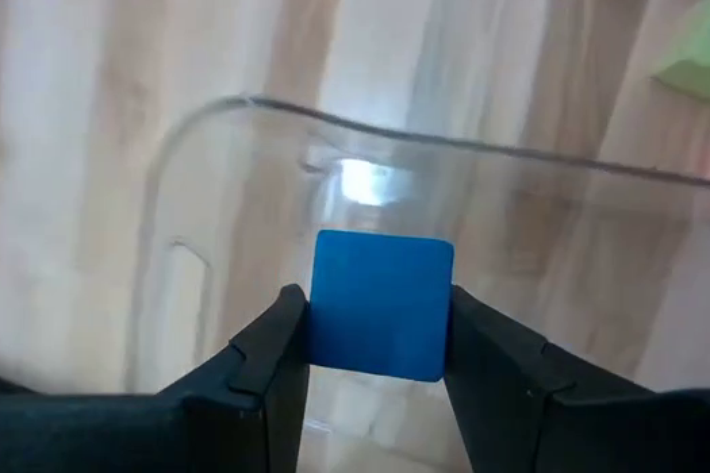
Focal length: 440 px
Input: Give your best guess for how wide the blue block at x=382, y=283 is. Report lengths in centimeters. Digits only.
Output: 3.0
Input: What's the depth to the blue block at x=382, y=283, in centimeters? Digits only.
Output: 9.5
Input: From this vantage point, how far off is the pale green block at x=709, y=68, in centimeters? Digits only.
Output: 16.4
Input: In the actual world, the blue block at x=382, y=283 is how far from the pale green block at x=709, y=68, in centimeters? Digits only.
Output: 16.7
